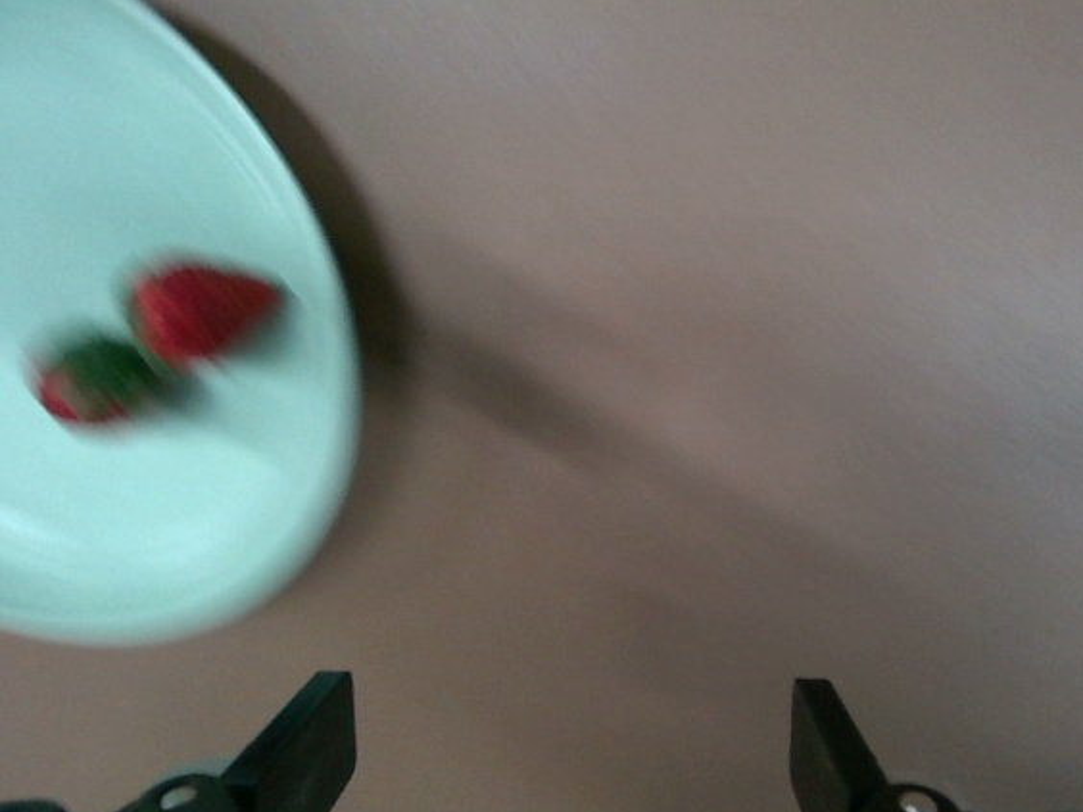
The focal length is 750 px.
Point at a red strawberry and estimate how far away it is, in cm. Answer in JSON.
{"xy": [194, 310], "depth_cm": 19.4}
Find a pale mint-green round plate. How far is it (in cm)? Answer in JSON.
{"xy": [146, 530], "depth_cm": 24.6}
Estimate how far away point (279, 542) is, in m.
0.23
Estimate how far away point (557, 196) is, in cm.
20.8
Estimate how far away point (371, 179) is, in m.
0.21
